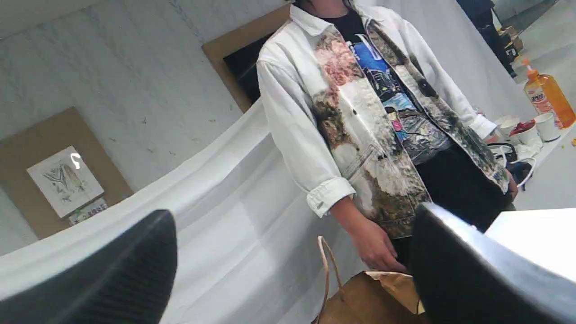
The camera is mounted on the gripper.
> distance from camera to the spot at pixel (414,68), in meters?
Around 1.01 m.
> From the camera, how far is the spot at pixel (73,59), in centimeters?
Roughly 322 cm from the viewpoint.
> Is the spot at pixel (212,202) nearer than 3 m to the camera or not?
Yes
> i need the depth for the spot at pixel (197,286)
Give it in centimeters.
The spot at pixel (197,286) sits about 116 cm away.
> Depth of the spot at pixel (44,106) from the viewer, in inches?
Estimated at 123 in.
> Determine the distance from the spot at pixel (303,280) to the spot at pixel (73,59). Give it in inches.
Roughly 110 in.
